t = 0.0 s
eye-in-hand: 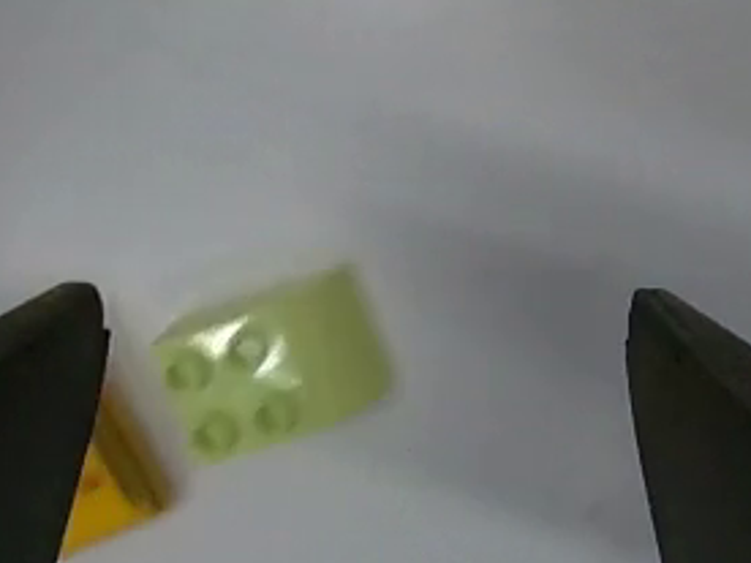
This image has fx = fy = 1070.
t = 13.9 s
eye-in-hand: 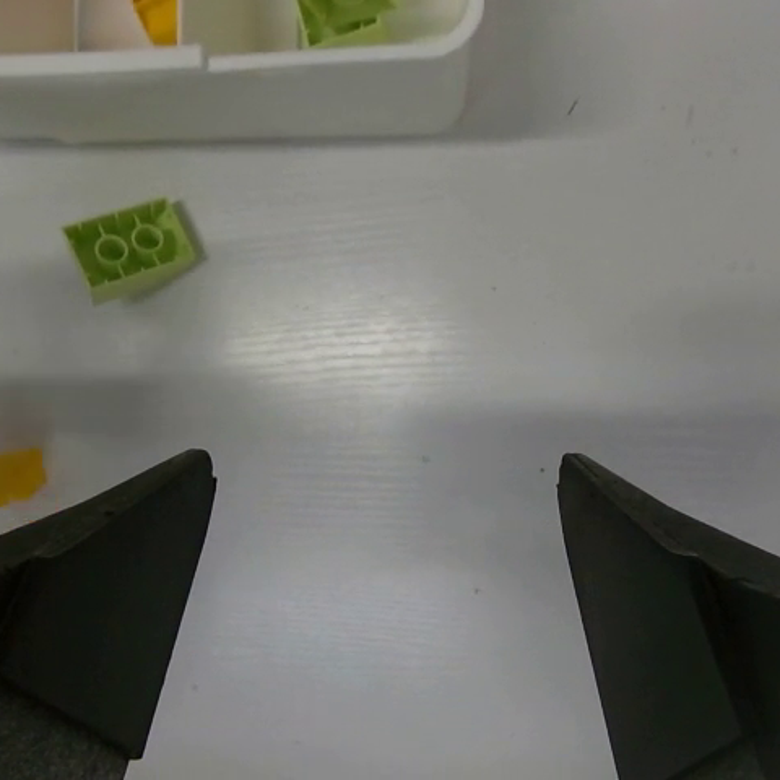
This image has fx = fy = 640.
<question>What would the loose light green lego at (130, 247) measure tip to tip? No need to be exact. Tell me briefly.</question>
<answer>That's around 2 in.</answer>
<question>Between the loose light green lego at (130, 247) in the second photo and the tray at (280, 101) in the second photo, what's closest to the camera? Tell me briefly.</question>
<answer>The nearer one is the tray.</answer>
